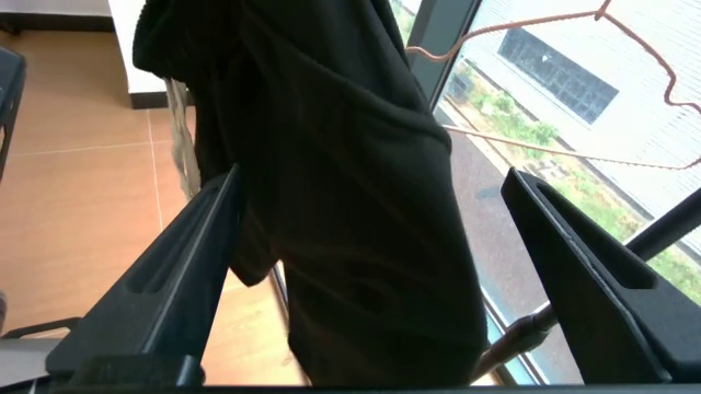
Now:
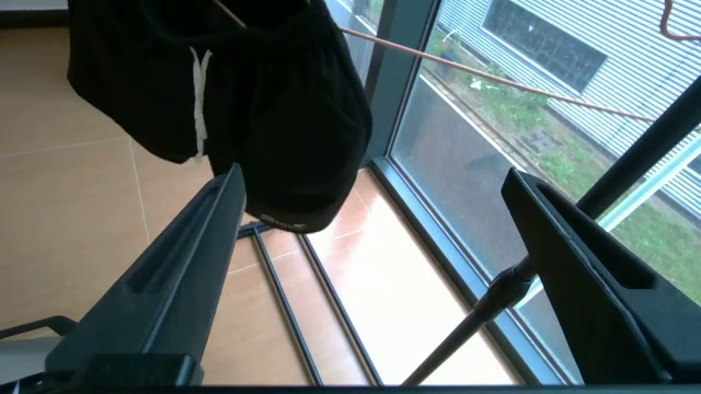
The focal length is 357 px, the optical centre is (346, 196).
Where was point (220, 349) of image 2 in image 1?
[227, 357]
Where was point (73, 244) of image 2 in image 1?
[88, 246]
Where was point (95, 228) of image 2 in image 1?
[110, 231]
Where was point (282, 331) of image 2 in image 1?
[288, 341]
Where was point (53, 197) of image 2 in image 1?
[70, 199]
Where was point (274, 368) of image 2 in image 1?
[279, 378]
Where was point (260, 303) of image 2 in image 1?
[267, 313]
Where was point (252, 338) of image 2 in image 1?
[258, 347]
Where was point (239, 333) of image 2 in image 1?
[246, 341]
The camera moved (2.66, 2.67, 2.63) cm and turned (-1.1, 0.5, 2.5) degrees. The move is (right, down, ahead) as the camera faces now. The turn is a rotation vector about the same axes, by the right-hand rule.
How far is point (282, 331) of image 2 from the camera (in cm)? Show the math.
In image 1: (288, 341)
Lens distortion: small
Without the rotation = (288, 341) rotated by (1.1, -0.5, -2.5) degrees = (291, 336)
Disparity in x = 291 - 282 = 9 px, too small to triangulate
Depth by eye ≈ 112.3 cm
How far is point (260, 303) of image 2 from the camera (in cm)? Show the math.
In image 1: (267, 313)
Lens distortion: small
Without the rotation = (267, 313) rotated by (1.1, -0.5, -2.5) degrees = (269, 309)
Disparity in x = 269 - 260 = 9 px, too small to triangulate
Depth by eye ≈ 117.4 cm
